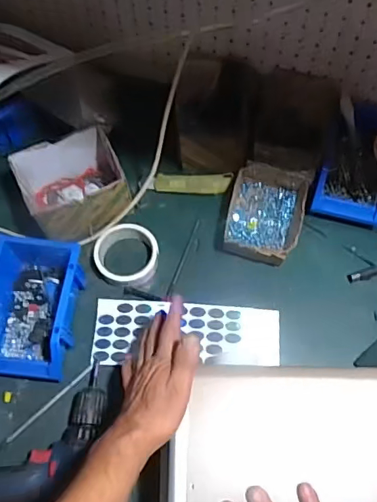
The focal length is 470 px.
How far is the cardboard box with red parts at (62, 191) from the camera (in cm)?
70.1
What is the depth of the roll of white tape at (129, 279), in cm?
70.2
